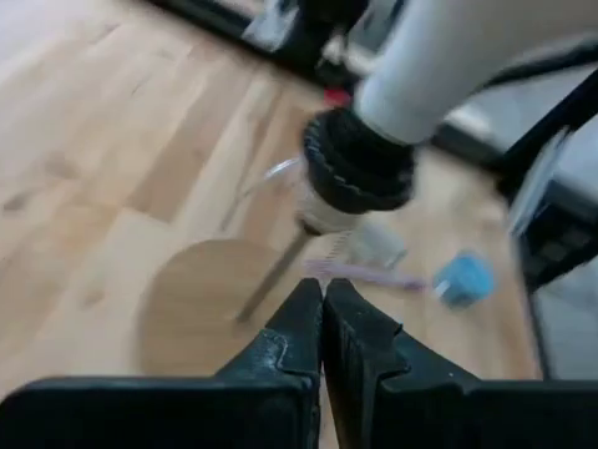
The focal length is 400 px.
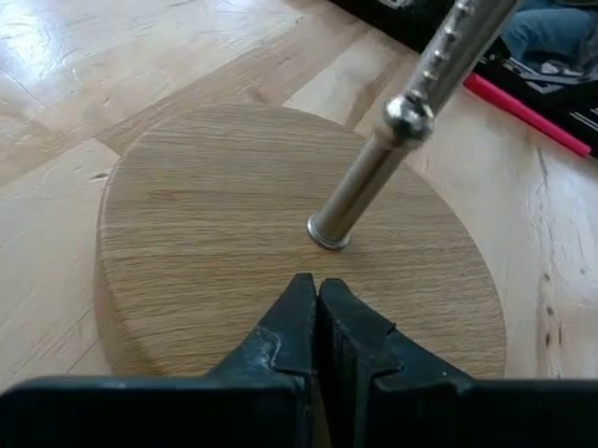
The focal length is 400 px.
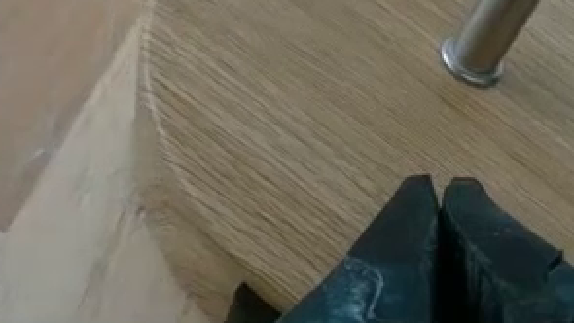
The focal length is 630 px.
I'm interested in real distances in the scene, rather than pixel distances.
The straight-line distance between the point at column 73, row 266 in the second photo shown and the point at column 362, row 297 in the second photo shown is 3.0 inches.
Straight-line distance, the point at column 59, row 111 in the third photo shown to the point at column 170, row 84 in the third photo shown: 1.1 inches.
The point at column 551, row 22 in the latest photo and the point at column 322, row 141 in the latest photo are 2.7 inches apart.
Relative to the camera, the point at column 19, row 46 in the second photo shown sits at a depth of 5.1 inches.
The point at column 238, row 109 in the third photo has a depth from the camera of 5.1 inches.
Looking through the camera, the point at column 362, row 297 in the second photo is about 4.6 inches away.
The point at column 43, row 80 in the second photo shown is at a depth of 4.9 inches.
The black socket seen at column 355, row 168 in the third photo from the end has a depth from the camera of 7.7 inches.
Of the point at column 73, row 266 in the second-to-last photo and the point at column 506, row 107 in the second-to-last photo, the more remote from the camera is the point at column 506, row 107 in the second-to-last photo.
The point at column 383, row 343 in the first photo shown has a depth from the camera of 2.7 inches.
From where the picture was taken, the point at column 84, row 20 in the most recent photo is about 6.0 inches away.
